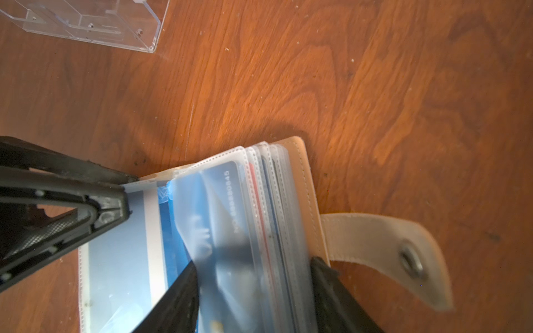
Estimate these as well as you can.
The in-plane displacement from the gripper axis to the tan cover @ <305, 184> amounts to 2.4 centimeters right and 3.7 centimeters up.
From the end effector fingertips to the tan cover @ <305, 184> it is 4.7 centimeters.
